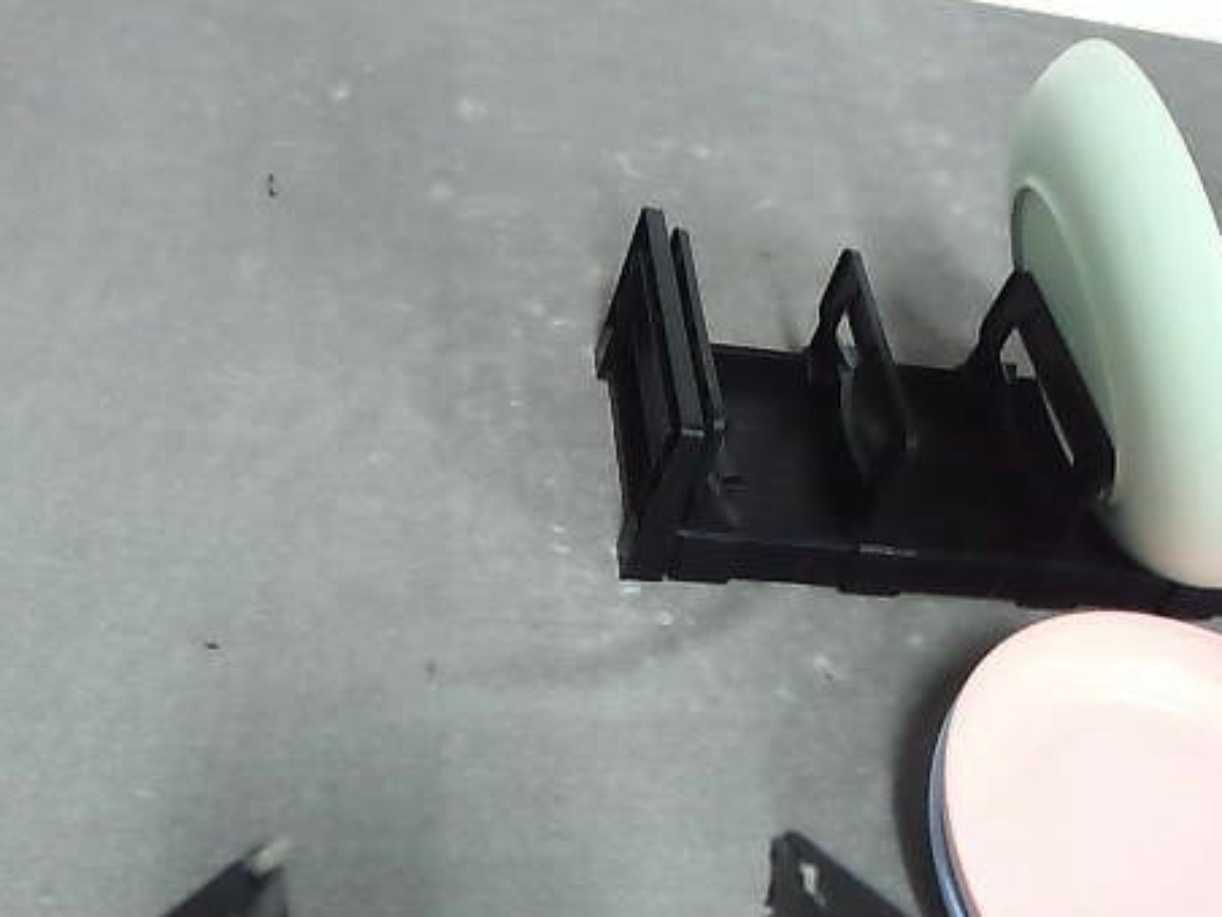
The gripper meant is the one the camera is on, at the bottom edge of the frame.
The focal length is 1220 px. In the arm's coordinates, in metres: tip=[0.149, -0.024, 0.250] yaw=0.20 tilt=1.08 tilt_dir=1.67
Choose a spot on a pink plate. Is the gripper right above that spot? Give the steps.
Pink plate: pixel (1174, 880)
Going straight down, the gripper lands: below the image
Error right in the image ≈ 0.260 m
Error up in the image ≈ 0.138 m
Image right, in the arm's axes = (cos(yaw), sin(yaw)) = (cos(0.20), sin(0.20)) = (0.980, 0.199)
Image up, in the arm's axes = (-sin(yaw), cos(yaw)) = (-0.199, 0.980)
Move = error right * image right + error up * image up = 0.260 * (0.980, 0.199) + 0.138 * (-0.199, 0.980) = (0.227, 0.187) m
New position = tip + move = (0.149, -0.024) + (0.227, 0.187) = (0.376, 0.163) m
Distance to move = sqrt(0.227^2 + 0.187^2) = 0.294 m
Lined up (within 0.02 m)? 0.294 >= 0.02, so no
